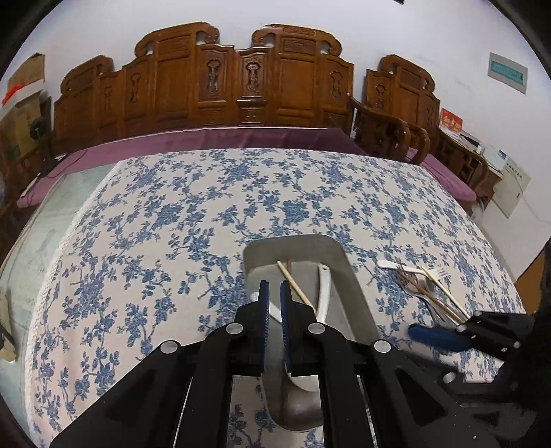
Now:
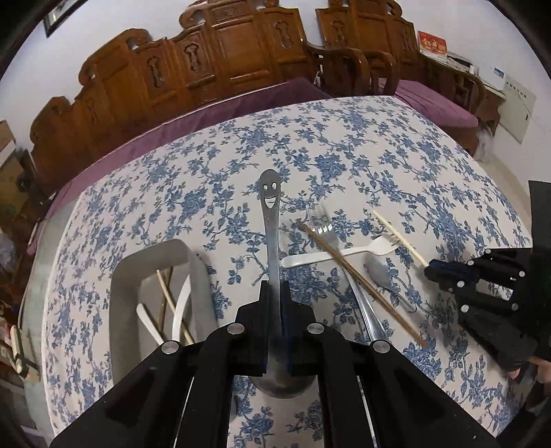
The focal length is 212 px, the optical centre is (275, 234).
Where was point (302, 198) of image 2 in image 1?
[384, 231]
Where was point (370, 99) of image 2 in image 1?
[407, 166]
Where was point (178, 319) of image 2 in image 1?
[323, 305]
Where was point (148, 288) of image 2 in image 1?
[262, 278]
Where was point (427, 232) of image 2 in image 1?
[455, 267]
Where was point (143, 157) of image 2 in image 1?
[211, 151]
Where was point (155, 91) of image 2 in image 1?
[206, 94]
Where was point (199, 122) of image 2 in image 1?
[247, 140]
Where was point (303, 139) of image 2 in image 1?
[372, 187]
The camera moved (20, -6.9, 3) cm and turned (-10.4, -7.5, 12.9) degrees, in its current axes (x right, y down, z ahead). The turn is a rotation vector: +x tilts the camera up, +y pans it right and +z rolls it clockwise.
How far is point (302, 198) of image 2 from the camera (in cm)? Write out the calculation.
Same point in image 1: (384, 231)
Lens distortion: too large to triangulate
Estimated depth ≈ 29.3 cm
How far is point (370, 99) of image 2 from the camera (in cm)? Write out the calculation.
Same point in image 1: (407, 166)
Lens distortion: too large to triangulate
Estimated depth ≈ 47.1 cm
